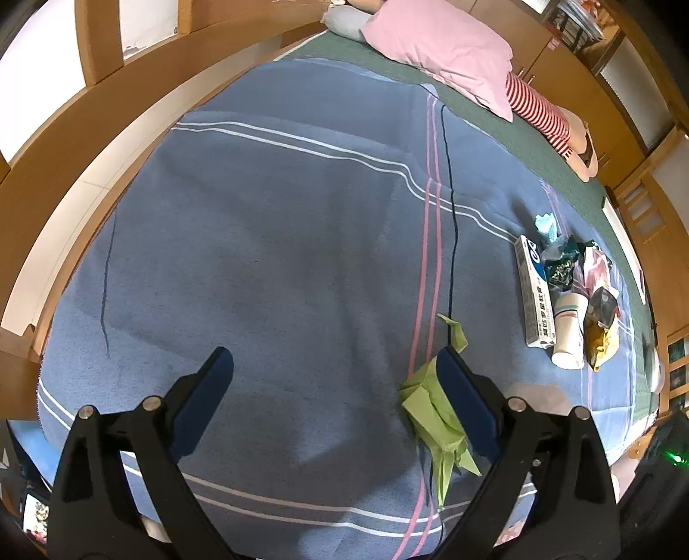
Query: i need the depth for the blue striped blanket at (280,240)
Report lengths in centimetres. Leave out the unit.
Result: 19.7
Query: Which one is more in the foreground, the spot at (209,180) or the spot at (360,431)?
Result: spot at (360,431)
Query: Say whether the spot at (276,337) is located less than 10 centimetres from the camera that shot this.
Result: no
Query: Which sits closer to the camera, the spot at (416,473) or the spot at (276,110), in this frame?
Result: spot at (416,473)
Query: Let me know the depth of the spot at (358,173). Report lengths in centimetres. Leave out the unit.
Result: 24.0
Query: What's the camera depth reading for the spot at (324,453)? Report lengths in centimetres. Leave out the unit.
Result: 14.3
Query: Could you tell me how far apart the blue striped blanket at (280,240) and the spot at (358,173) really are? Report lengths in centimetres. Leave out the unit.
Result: 10.5
